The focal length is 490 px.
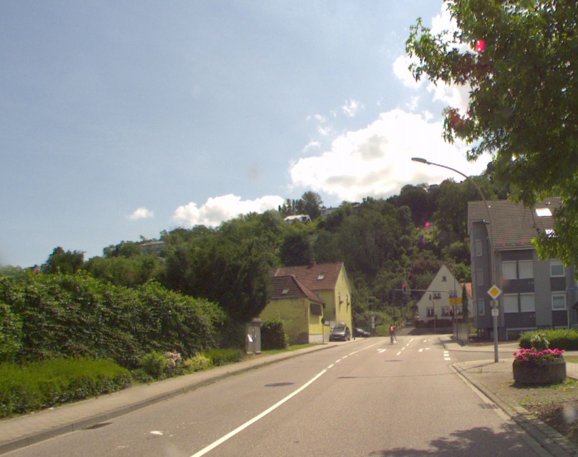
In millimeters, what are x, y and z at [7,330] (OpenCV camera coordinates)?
(-6011, 2324, 12279)

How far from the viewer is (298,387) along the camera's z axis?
1291 centimetres

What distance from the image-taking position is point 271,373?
60.6 ft

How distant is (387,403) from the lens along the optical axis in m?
9.01

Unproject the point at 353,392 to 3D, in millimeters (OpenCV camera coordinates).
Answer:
(1486, 3717, 10963)

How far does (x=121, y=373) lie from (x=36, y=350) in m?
2.12

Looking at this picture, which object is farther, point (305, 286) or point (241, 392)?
point (305, 286)

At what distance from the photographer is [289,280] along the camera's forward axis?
52.8m

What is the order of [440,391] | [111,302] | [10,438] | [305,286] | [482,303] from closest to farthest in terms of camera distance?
[10,438] → [440,391] → [111,302] → [482,303] → [305,286]

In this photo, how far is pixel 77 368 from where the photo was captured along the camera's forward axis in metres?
12.7

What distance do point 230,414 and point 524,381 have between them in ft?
20.8

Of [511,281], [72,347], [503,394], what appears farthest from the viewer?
[511,281]

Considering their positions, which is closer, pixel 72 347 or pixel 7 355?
pixel 7 355

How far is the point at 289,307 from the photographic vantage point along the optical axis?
49810mm

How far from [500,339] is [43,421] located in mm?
31684

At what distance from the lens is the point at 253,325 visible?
29.8 m

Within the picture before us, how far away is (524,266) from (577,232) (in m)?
32.4

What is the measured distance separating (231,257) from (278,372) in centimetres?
1060

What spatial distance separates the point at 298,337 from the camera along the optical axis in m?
48.6

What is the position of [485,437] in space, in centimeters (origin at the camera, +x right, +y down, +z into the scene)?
(254, 265, 572)

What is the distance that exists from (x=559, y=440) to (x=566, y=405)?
2.33m

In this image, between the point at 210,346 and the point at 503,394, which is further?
the point at 210,346

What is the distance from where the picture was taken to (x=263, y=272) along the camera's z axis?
27.8 meters
